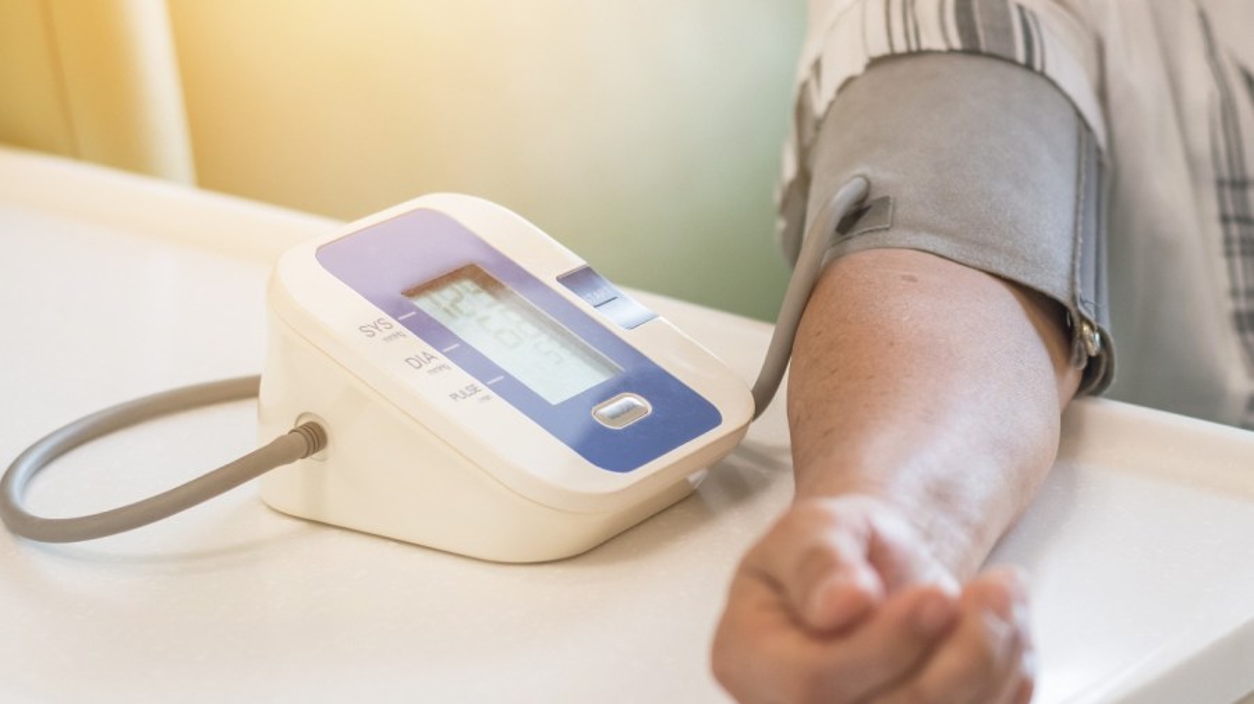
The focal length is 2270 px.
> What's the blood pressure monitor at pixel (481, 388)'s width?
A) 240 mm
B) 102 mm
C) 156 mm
B
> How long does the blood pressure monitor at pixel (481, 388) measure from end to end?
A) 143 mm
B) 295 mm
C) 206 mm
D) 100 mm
A
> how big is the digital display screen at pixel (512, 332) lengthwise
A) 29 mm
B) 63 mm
B
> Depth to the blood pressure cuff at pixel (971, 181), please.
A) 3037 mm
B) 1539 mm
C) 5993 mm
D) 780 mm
D
